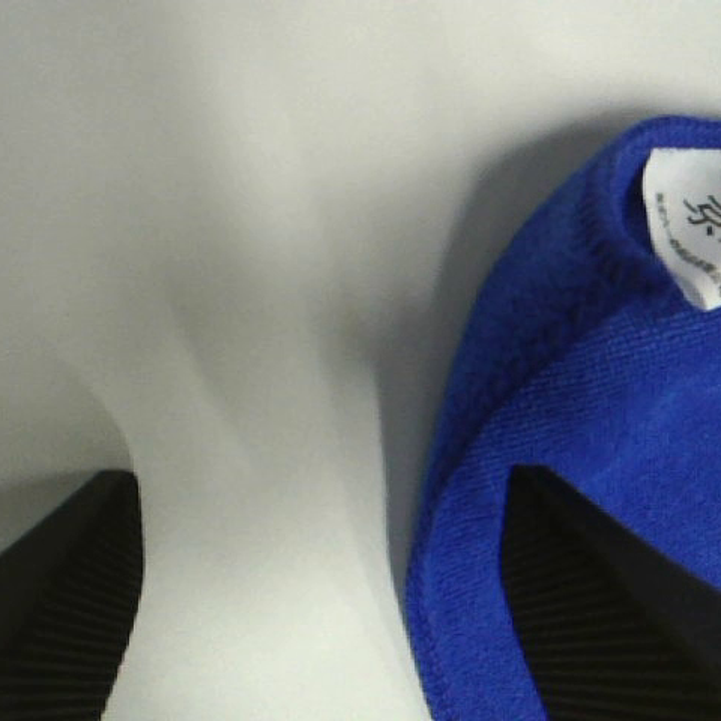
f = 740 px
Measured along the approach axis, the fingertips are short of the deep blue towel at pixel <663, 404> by 2.9 centimeters.
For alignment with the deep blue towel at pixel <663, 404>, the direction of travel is right.
